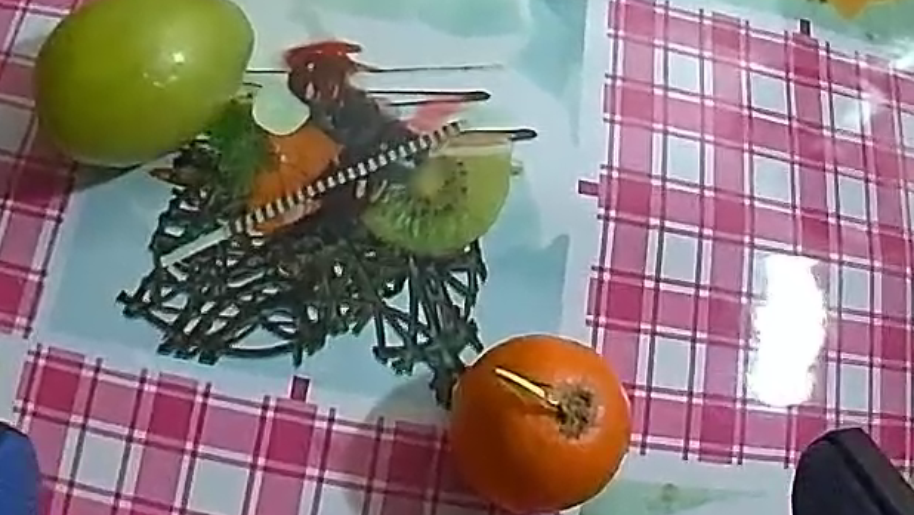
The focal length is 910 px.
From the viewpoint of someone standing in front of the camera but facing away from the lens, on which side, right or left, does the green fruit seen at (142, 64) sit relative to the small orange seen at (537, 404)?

left

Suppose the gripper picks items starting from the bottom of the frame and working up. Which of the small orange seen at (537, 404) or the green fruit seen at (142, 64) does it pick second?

the green fruit

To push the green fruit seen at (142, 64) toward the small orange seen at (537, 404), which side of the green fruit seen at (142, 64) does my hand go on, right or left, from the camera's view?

left

